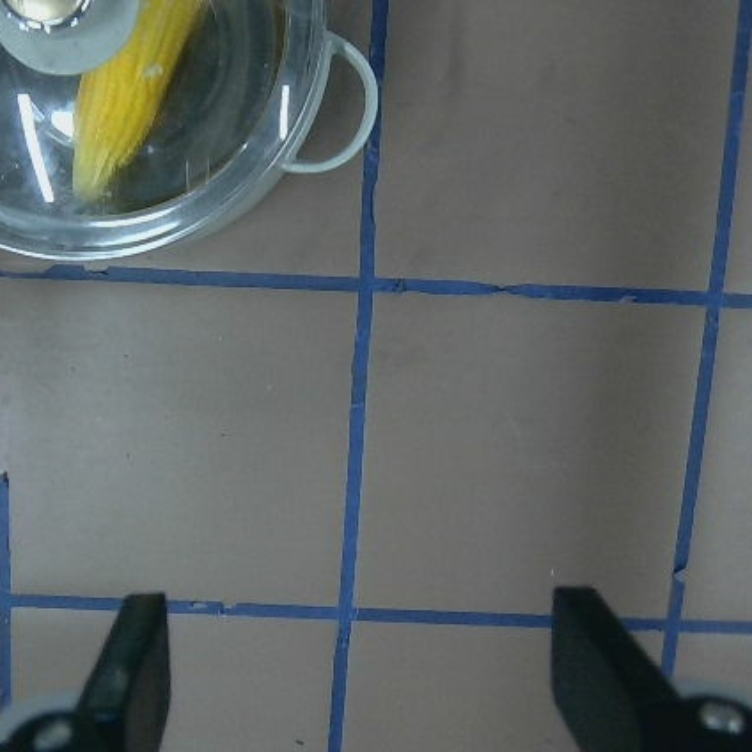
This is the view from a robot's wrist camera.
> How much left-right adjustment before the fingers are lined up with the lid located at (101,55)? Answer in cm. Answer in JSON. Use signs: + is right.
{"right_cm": -10.0}
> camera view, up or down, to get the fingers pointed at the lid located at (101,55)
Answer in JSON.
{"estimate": "up"}
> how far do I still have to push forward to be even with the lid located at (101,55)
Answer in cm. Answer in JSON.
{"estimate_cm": 22.2}
